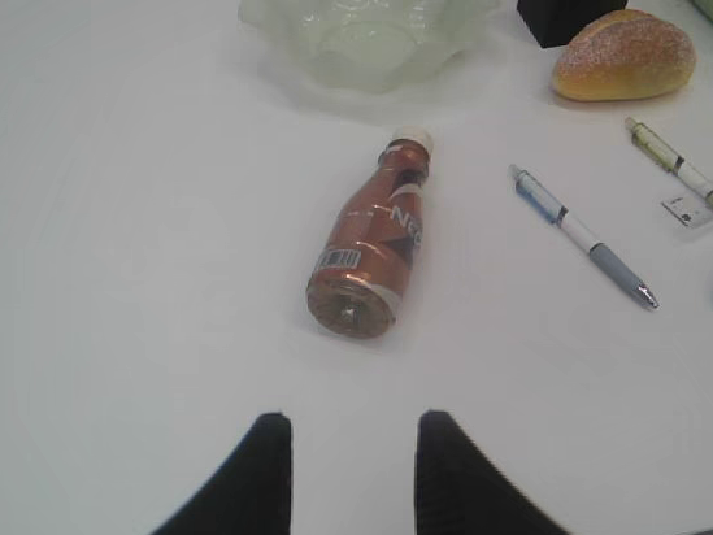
**How far in the gripper's pointing direction does the bottle at (x=359, y=279) lie beyond the fingertips? (Unit: mm)**
About 242 mm.

**Question for the scene: gripper goes 500 mm ahead in its facing direction — is the grey-grip pen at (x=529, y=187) still beyond it? True or false?**
False.

**Determine the left-right offset of the bottle at (x=359, y=279) from the fingertips. (Unit: mm)**
Right: 6 mm.

**hmm, the grey-grip pen... left of my hand or right?**
Right.

